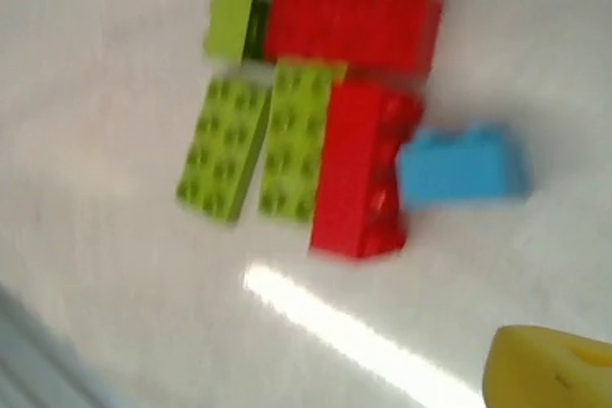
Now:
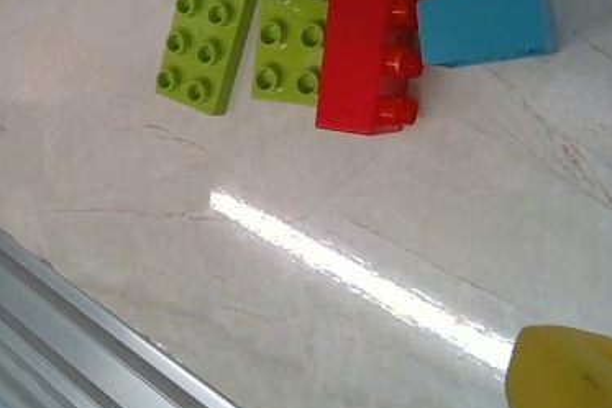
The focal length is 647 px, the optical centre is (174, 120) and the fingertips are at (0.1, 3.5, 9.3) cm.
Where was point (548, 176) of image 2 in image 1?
[522, 310]
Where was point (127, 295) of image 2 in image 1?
[141, 384]
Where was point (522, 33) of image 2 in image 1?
[488, 186]
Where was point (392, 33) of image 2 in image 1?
[378, 173]
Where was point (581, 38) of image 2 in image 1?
[549, 190]
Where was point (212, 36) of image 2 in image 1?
[226, 155]
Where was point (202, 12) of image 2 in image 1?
[218, 133]
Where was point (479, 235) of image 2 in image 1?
[457, 359]
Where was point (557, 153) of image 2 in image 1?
[529, 290]
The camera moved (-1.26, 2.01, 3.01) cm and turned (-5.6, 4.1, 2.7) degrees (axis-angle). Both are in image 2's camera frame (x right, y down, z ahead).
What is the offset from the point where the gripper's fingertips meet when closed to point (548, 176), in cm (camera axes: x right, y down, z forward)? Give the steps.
Match in image 1: (522, 310)
Lens distortion: small
Without the rotation = (522, 310) rotated by (5.6, -4.1, -2.7) degrees = (464, 223)
Disparity in x = 464 - 548 = -84 px
Pixels from centre = 464 - 174 = 290 px
Depth = (focal length × move right - pixels from centre × move ahead) / disparity = (647 × (-1.26) - 290 × 3.01) / (-84) = (-815.22 - 872.9) / (-84) = -1688.12 / (-84) = 20.1 cm
Right of the camera ≈ 11.8 cm
Down from the camera ≈ 1.8 cm
From the fingertips = (right, down, depth) - fingertips = (11.8, 1.8, 20.1) - (0.1, 3.5, 9.3) = (11.7, -1.7, 10.8) cm
Between the fingers? no
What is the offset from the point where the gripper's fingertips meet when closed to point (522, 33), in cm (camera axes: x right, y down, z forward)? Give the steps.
Match in image 1: (488, 186)
Lens distortion: small
Without the rotation = (488, 186) rotated by (5.6, -4.1, -2.7) degrees = (433, 108)
Disparity in x = 433 - 522 = -89 px
Pixels from centre = 433 - 174 = 259 px
Depth = (focal length × move right - pixels from centre × move ahead) / disparity = (647 × (-1.26) - 259 × 3.01) / (-89) = (-815.22 - 779.59) / (-89) = -1594.81 / (-89) = 17.9 cm
Right of the camera = (x - centre x) × depth / focal length = (522 - 174) × 17.9 / 647 = 9.6 cm
Down from the camera = (y - centre y) × depth / focal length = (33 - 120) × 17.9 / 647 = -2.4 cm
From the fingertips = (right, down, depth) - fingertips = (9.6, -2.4, 17.9) - (0.1, 3.5, 9.3) = (9.5, -5.9, 8.6) cm
Between the fingers? no
